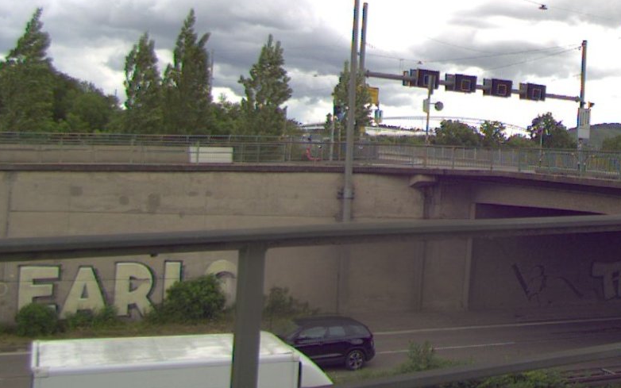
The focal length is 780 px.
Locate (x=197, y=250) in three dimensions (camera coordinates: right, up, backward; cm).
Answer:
(-444, -219, -3422)

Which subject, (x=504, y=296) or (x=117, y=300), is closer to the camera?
(x=117, y=300)

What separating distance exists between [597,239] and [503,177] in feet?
30.5

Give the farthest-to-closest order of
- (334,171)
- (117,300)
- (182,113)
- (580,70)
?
(580,70), (182,113), (334,171), (117,300)

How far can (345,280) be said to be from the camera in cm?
3616

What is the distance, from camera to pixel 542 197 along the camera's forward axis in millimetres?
32040

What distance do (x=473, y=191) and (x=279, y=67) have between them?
15.2 m

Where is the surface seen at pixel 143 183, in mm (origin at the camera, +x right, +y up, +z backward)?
(-6407, 454, -33376)

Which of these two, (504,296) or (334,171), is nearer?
(334,171)

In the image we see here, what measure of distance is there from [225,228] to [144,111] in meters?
11.7

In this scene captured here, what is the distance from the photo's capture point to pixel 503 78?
5742cm

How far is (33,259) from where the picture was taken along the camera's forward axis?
3243 cm

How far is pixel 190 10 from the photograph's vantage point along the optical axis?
1988 inches

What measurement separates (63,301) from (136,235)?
3.43 metres

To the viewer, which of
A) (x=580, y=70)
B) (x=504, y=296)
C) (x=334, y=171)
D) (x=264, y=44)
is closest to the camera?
(x=334, y=171)

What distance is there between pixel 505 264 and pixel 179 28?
81.5ft

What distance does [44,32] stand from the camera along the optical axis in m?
42.9

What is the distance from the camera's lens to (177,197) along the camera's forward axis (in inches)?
1332

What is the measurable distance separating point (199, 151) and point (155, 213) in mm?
7502

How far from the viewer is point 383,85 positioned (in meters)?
54.3

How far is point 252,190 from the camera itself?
1366 inches

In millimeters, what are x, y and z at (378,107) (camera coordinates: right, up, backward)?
(4776, 5797, -54969)

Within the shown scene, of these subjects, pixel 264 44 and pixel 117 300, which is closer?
pixel 117 300
